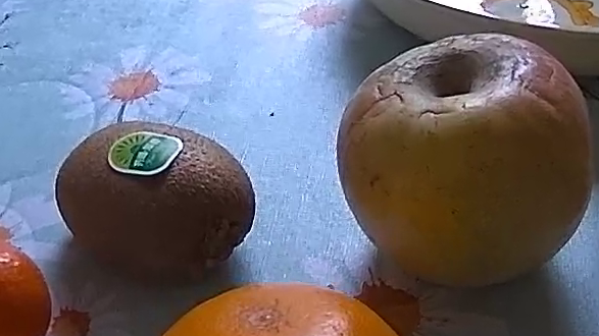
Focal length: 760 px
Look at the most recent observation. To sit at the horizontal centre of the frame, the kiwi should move right.
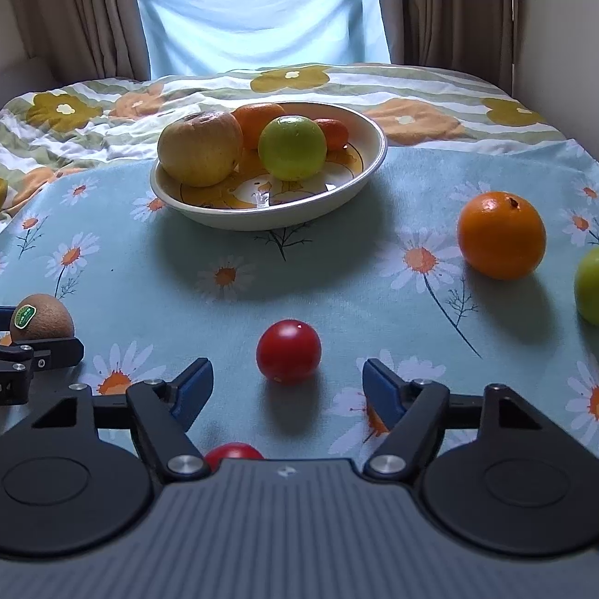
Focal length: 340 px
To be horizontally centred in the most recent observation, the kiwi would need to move right.
